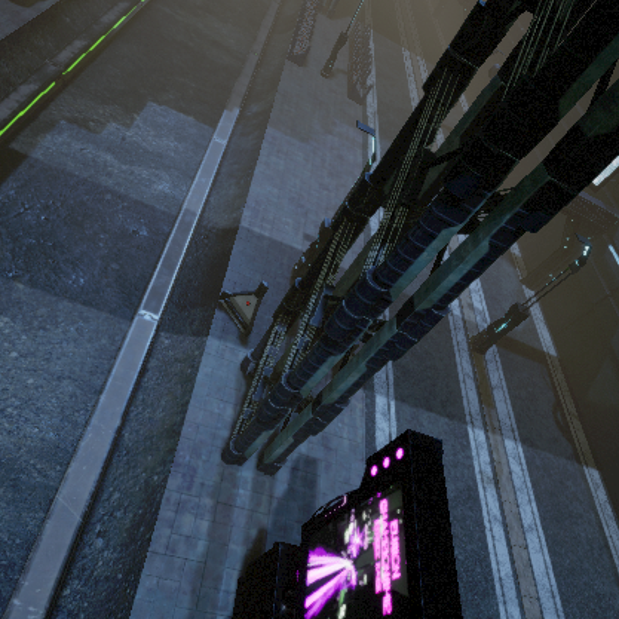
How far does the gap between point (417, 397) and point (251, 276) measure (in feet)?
21.8

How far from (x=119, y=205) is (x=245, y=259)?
4.80 meters

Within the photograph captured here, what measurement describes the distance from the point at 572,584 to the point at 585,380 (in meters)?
8.24

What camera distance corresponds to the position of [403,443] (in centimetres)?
618

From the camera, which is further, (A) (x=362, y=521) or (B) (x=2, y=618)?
(B) (x=2, y=618)

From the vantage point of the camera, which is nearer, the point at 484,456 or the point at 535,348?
the point at 484,456

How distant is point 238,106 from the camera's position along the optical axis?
73.3 feet

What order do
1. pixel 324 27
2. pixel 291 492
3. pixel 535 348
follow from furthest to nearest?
pixel 324 27 > pixel 535 348 > pixel 291 492

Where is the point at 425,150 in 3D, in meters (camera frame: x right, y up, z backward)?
(1.62, 2.23, -6.68)

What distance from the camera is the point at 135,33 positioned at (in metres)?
23.7

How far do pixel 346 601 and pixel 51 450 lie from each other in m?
7.77

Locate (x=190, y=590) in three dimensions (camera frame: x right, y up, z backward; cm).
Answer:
(-234, -553, -933)

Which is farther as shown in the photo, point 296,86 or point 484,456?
point 296,86

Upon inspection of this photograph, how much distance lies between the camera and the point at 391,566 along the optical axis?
568cm

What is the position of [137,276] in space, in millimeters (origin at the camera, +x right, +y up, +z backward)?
(-5361, 1015, -14696)

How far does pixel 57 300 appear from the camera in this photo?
1300 centimetres

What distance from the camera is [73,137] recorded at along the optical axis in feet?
56.4

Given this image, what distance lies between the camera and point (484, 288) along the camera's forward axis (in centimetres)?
2147

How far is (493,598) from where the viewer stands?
1221cm

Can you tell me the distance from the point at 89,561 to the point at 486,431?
12156 mm

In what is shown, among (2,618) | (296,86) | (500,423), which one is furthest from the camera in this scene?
(296,86)

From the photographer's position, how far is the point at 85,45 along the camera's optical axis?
19.8 m

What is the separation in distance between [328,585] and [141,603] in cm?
426
